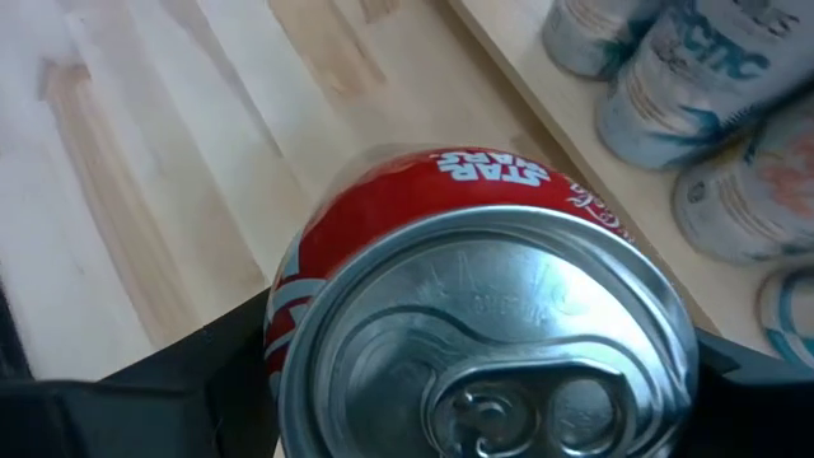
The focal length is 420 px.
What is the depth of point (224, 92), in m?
0.286
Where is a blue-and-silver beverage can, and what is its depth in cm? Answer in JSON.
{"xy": [725, 55], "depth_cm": 13.9}
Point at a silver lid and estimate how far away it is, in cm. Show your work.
Pixel: (492, 344)
Endpoints: (298, 332), (692, 332)
Apparent size = 692 - 298 = 394 px
Actual size ~ 5.2 cm
Distance from the camera = focal length * actual size / apparent size = 420 * 5.2 / 394 = 5.5 cm
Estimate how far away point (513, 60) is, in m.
0.240
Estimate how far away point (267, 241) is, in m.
0.258
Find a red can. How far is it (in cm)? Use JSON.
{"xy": [434, 182], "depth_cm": 6.2}
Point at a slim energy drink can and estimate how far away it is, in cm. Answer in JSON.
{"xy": [744, 192], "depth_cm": 16.6}
